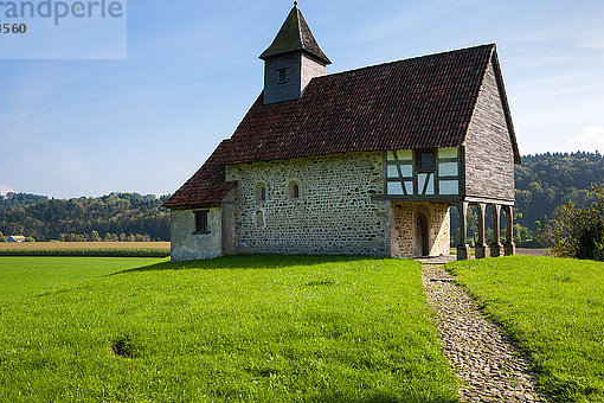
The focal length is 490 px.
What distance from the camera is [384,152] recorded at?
20648mm

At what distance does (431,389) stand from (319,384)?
4.89ft

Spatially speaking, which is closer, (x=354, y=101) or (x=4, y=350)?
(x=4, y=350)

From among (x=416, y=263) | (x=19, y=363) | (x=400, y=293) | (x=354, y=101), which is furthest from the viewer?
(x=354, y=101)

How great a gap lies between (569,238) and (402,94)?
486 inches

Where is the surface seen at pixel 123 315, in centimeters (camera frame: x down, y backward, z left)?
(242, -1035, 377)

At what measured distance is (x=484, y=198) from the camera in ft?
68.3

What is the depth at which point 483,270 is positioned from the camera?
51.7ft

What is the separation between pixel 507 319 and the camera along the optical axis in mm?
9256

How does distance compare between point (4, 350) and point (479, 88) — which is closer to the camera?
point (4, 350)

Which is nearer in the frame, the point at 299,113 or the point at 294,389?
the point at 294,389

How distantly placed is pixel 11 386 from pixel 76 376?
860 millimetres

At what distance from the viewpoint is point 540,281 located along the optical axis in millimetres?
13079

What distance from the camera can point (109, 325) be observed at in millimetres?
9569

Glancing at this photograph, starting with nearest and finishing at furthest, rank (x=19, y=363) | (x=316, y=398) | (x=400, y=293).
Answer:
1. (x=316, y=398)
2. (x=19, y=363)
3. (x=400, y=293)

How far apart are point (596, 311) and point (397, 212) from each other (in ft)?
39.3

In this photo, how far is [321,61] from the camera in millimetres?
27489

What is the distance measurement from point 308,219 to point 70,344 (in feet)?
48.1

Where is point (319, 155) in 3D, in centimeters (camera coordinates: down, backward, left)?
(-204, -2192, -77)

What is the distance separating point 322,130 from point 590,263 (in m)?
12.0

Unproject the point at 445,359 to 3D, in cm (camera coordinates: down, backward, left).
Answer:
(239, -736, -217)

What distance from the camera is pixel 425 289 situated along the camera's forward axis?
13.0m

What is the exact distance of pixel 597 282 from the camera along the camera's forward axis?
42.1 ft
